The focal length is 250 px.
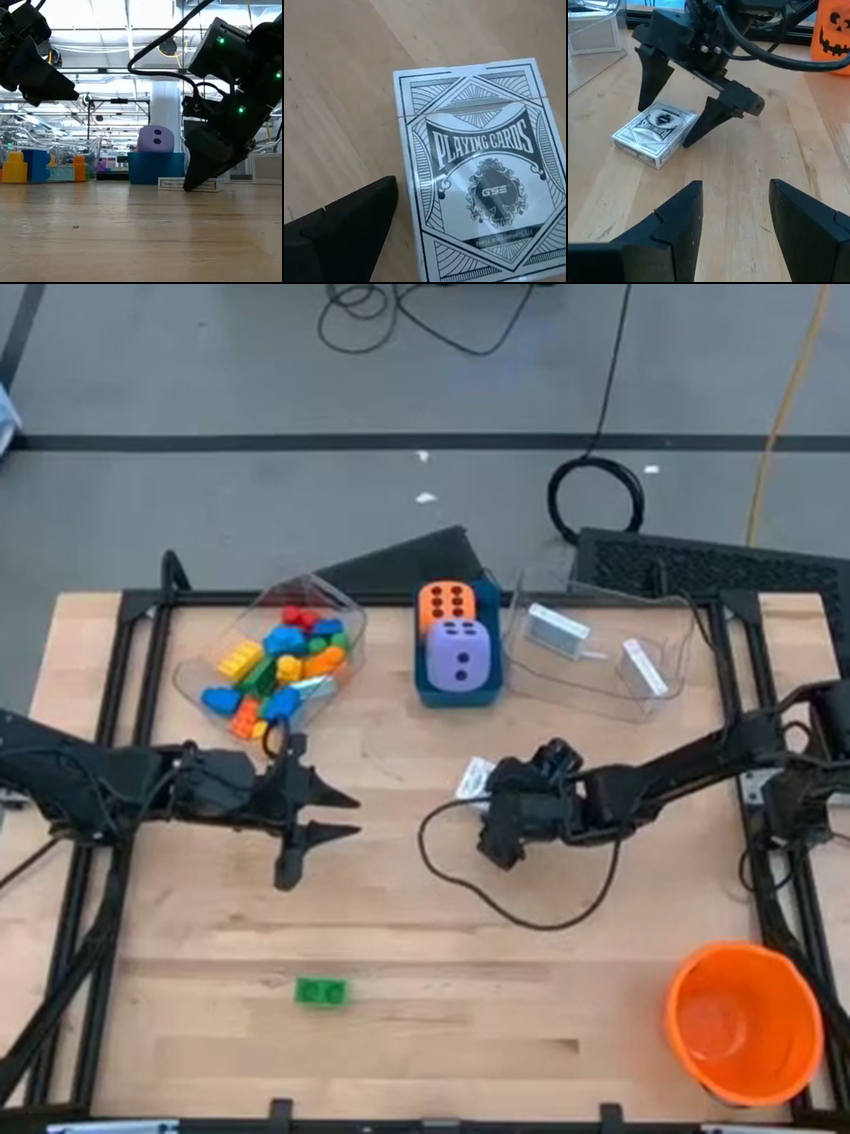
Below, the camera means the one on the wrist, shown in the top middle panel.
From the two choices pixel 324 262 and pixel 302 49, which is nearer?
pixel 324 262

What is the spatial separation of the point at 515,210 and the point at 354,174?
0.219 feet

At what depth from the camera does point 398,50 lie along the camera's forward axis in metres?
0.13

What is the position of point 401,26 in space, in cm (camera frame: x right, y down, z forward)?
(-1.1, -5.8, 13.1)

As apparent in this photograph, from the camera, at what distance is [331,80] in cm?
12.3

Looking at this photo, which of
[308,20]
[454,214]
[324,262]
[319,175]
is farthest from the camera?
[308,20]

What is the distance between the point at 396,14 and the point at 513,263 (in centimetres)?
12.7

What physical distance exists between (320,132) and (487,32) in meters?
0.10

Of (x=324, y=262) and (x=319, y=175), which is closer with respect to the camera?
(x=324, y=262)

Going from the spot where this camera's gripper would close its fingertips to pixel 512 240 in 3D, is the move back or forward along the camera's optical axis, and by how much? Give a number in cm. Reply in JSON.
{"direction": "back", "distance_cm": 2.1}

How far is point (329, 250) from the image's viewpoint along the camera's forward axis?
67 mm

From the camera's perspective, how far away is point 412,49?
127 millimetres

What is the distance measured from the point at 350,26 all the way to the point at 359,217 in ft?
0.32

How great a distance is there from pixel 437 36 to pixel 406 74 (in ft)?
0.12

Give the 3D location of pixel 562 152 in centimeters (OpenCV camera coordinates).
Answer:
(5.4, 0.5, 9.3)

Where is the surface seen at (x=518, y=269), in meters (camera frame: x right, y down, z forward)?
(0.032, 0.044, 0.083)

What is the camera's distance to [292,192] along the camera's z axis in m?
0.11

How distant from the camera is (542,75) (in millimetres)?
122

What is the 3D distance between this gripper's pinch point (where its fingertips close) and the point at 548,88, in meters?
0.06

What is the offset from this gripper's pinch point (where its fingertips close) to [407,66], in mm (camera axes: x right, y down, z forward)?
(-35, -55, 19)

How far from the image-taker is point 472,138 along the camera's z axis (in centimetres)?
9.5

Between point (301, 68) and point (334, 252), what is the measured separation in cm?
9.0

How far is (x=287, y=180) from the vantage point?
11.1cm

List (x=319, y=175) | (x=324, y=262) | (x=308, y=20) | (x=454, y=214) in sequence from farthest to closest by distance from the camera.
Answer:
(x=308, y=20), (x=319, y=175), (x=454, y=214), (x=324, y=262)

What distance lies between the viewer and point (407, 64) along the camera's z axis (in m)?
0.12

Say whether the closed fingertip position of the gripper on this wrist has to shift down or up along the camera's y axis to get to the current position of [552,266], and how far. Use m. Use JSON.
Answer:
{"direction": "down", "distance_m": 0.026}
